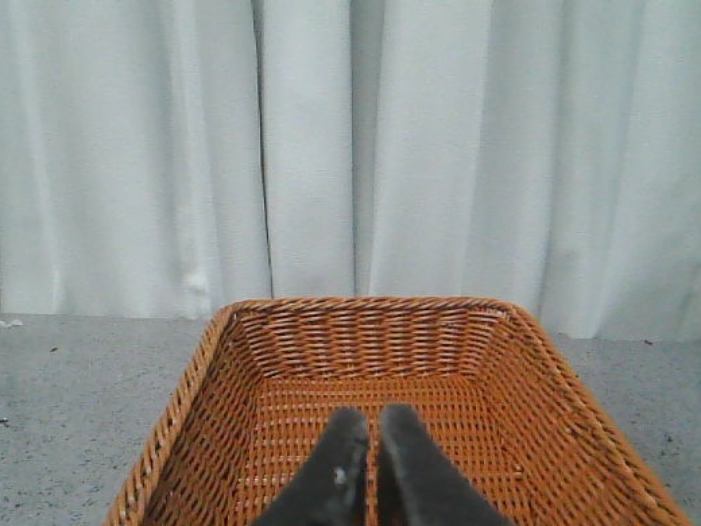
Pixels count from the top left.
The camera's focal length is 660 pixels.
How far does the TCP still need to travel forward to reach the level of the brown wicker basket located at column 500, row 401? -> 31.6 cm.
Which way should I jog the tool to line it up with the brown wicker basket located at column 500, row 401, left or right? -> Right.
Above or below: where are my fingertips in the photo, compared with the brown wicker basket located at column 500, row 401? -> Below.
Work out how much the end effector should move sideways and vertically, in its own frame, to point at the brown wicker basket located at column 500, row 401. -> Right: 9.6 cm, down: 16.2 cm.
